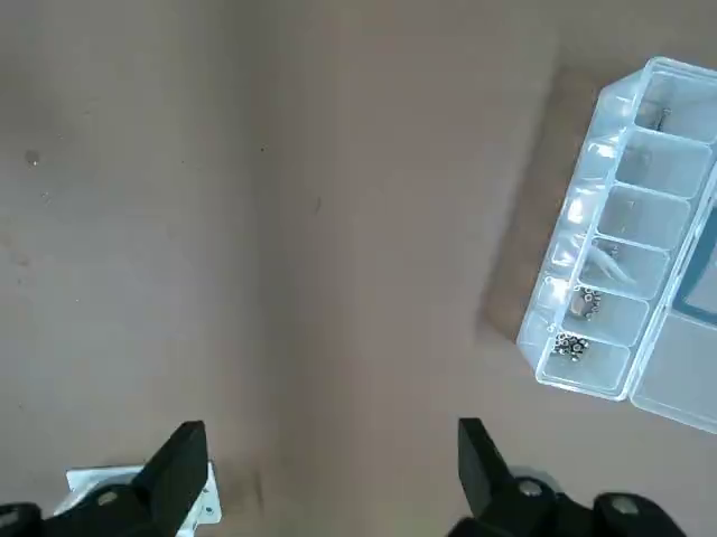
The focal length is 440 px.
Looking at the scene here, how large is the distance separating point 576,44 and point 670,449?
1.863ft

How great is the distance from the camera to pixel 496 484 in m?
0.10

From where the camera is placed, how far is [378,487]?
2.103ft

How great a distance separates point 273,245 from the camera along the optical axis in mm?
563

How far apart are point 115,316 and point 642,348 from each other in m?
0.66

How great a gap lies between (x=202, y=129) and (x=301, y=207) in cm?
15.5

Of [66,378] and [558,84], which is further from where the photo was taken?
[66,378]

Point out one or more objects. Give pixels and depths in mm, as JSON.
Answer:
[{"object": "box", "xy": [605, 303], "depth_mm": 522}]

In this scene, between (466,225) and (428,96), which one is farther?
(466,225)

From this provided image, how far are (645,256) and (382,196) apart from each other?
1.003 ft

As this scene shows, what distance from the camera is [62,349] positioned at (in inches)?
23.69

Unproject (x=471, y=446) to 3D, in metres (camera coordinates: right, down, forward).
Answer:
(0.030, 0.048, 0.118)

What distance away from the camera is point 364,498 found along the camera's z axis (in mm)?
646

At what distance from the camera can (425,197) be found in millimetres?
546

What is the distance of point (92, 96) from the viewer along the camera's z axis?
52.7cm

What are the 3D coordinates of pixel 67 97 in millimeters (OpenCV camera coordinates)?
(-359, -212, 528)

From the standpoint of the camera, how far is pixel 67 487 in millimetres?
652

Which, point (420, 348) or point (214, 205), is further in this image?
point (420, 348)
